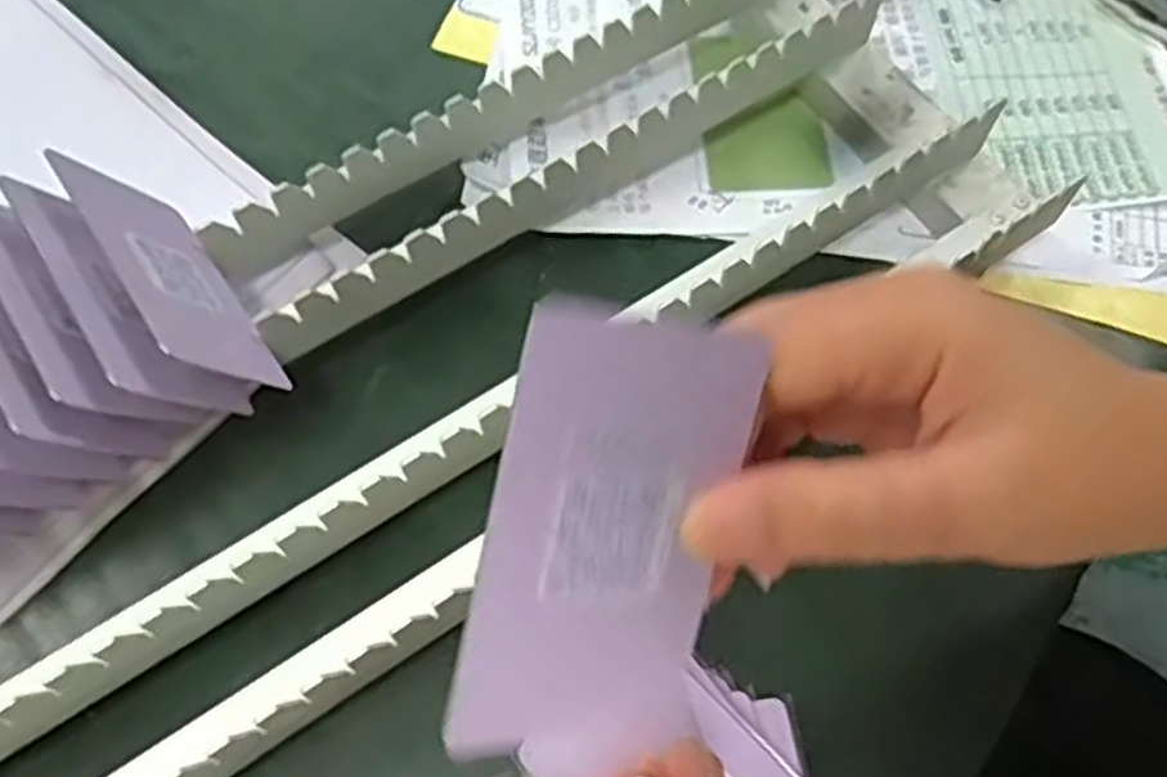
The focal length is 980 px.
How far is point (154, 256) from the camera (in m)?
0.30
